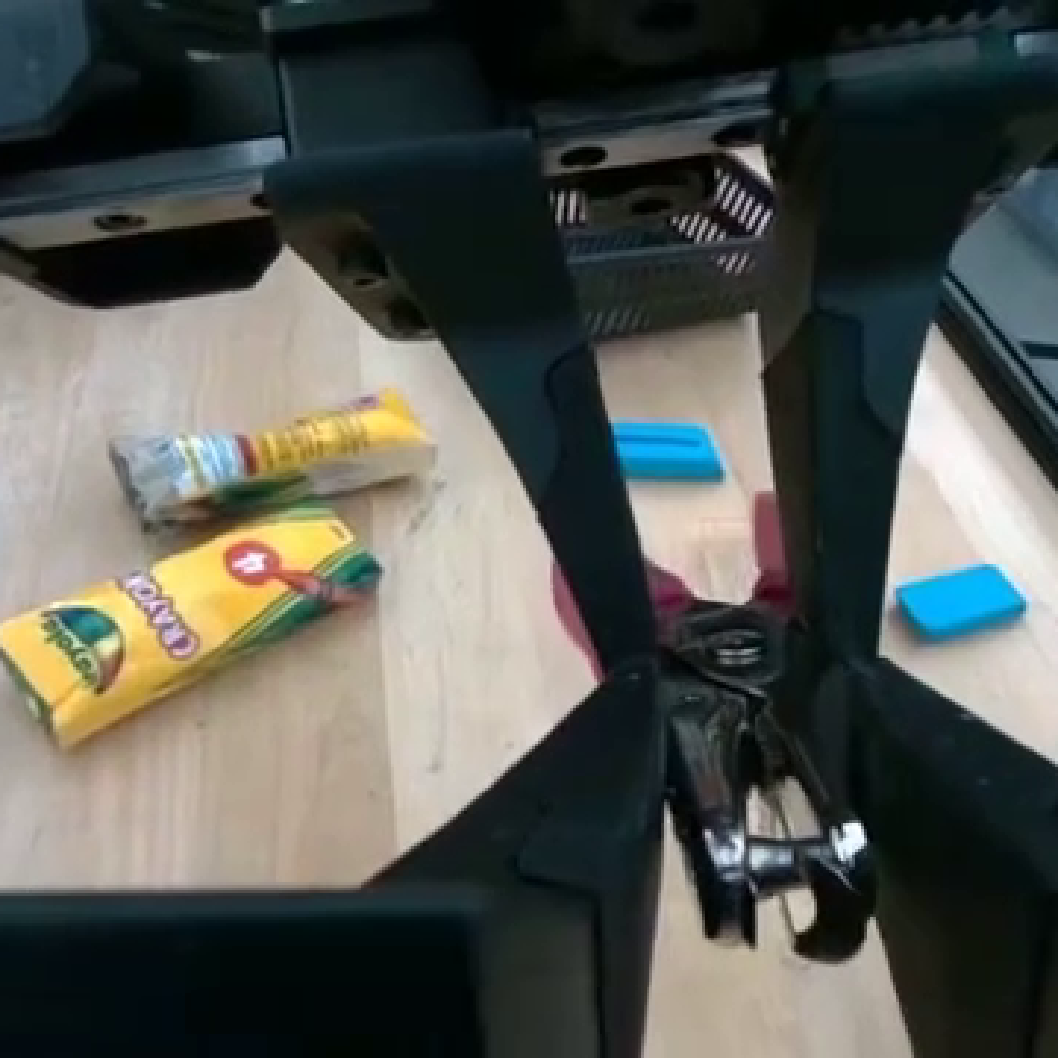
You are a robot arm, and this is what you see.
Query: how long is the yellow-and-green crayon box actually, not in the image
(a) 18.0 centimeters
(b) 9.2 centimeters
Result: b
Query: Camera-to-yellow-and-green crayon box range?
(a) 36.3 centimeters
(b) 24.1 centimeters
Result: b
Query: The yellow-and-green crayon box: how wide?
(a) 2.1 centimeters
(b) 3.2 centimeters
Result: b
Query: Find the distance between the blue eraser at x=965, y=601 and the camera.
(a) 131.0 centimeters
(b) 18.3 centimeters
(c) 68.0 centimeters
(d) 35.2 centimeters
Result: d
